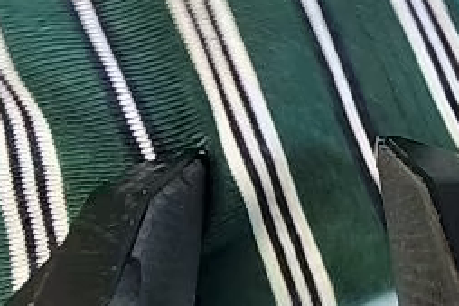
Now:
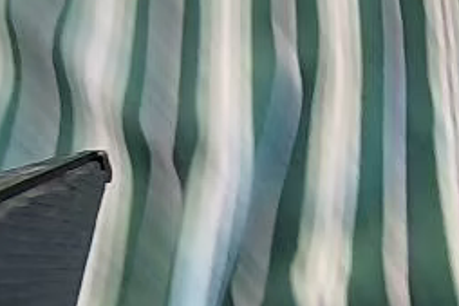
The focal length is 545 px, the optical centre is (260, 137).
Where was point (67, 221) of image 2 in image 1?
on the gripper
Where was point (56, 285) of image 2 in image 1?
on the gripper
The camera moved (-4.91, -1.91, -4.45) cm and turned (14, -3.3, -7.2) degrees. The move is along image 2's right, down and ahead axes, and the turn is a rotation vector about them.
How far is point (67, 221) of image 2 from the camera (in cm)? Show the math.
Same point in image 1: it moves with the camera, so can't triangulate
Estimated depth ≈ 8.7 cm
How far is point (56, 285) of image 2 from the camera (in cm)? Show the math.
Same point in image 1: it moves with the camera, so can't triangulate
Estimated depth ≈ 8.2 cm
